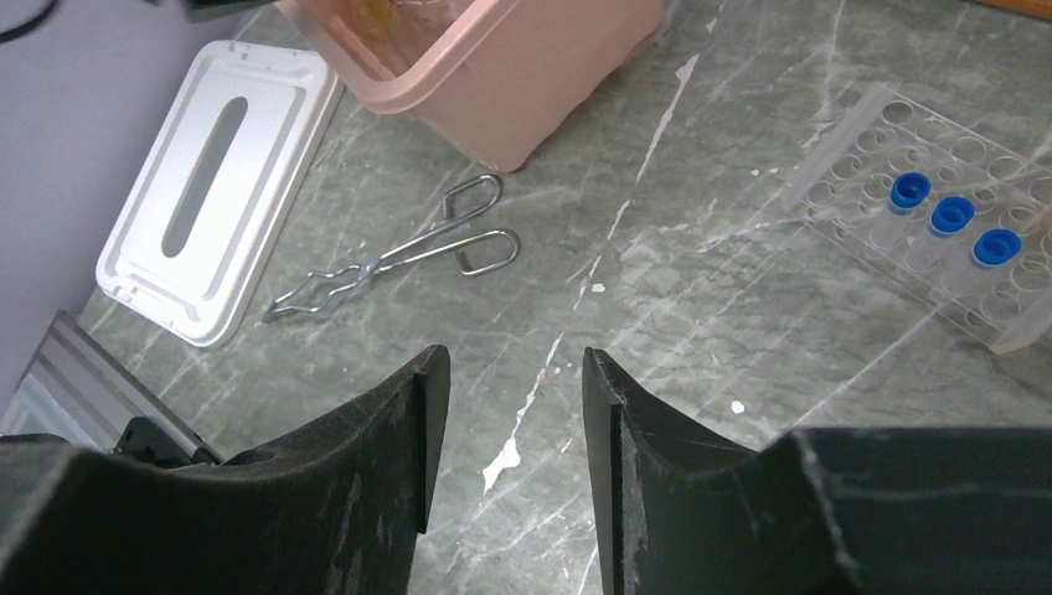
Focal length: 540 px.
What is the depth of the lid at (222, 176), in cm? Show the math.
Physical size ≈ 28.9 cm
Opposite edges: (153, 322), (283, 48)
Apparent size = √((283 − 153)² + (322 − 48)²) = 303 px
Distance = focal length × physical size / apparent size = 540 × 28.9 / 303 = 51.5 cm
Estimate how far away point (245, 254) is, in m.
0.47
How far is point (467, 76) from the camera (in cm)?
27.8
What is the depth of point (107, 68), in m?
0.53
